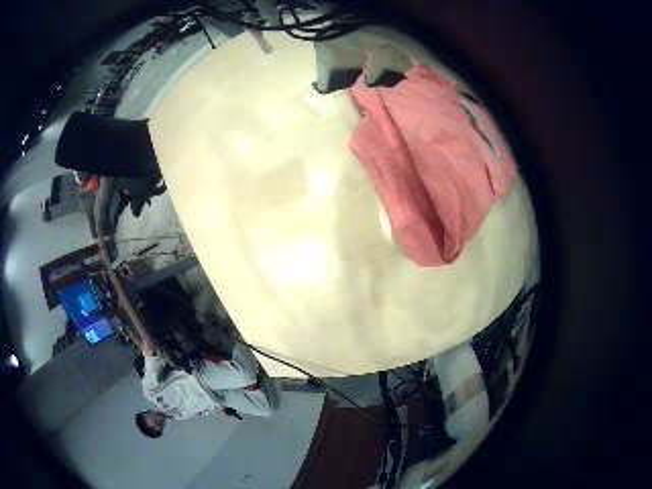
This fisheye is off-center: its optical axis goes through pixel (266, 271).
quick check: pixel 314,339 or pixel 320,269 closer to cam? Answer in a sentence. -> The nearer one is pixel 320,269.
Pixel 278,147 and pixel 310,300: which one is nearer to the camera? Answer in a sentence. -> Pixel 278,147 is closest.
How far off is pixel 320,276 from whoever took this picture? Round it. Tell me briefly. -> Around 20 cm.
